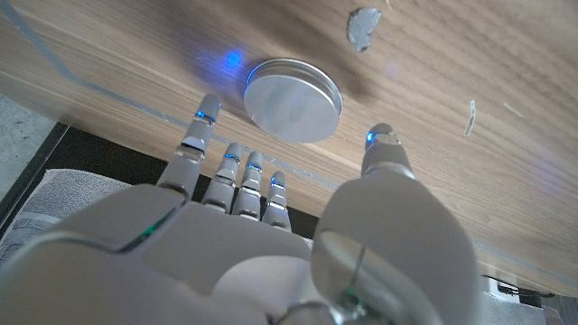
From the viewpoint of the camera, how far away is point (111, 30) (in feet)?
0.524

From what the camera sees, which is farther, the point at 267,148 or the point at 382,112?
the point at 267,148

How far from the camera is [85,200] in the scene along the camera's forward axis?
38.2cm

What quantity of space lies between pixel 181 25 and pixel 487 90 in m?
0.202

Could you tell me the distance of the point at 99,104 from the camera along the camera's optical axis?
0.293 m

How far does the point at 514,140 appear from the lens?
5.84 inches

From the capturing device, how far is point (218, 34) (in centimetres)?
13.7

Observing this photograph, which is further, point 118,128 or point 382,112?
point 118,128

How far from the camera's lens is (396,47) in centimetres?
11.4

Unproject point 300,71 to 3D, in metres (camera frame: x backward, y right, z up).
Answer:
(-0.138, 0.011, 0.061)

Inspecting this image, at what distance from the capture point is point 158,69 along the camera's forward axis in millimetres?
187

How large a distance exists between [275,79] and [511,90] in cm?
14.2

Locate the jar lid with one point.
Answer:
(293,100)

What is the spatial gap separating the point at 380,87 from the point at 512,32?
2.40 inches

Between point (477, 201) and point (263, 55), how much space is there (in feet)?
0.960

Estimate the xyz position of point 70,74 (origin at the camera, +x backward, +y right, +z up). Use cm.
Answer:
(-24.0, -25.7, 10.3)

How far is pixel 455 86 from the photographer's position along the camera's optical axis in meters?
0.124
